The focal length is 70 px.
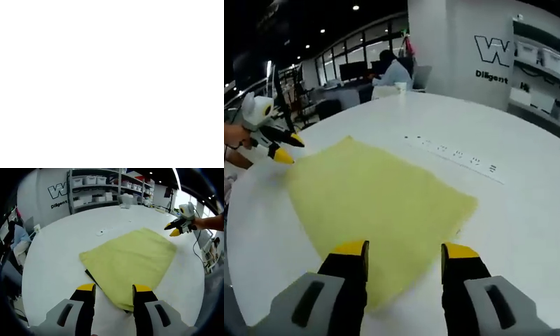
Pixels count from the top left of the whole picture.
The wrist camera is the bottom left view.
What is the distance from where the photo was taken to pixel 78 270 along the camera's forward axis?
19.3 centimetres

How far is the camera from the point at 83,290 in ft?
0.26

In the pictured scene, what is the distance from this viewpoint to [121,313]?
4.65 inches

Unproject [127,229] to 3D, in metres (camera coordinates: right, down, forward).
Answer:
(0.075, -0.118, 0.374)

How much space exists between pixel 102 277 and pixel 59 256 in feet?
0.61

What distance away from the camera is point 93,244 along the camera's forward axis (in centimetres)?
27.8

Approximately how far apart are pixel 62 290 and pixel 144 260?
255 mm

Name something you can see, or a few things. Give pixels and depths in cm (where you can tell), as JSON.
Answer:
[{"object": "seated person", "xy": [17, 239]}, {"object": "yellow-green garment", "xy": [131, 260], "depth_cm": 21.7}, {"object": "white round table", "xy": [59, 259], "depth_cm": 21.9}]

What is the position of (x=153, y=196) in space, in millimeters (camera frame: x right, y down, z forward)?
(2654, -3649, 3305)

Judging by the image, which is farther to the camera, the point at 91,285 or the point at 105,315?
the point at 105,315

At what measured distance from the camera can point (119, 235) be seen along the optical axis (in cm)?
32.6

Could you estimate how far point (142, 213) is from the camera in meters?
0.68

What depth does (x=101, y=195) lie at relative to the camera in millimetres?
2134

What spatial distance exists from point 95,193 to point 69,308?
9.420ft

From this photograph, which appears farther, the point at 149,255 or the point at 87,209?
the point at 87,209

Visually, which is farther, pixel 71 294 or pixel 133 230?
pixel 133 230

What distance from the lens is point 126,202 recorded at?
3.593 feet

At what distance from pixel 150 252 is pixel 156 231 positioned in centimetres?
22.6
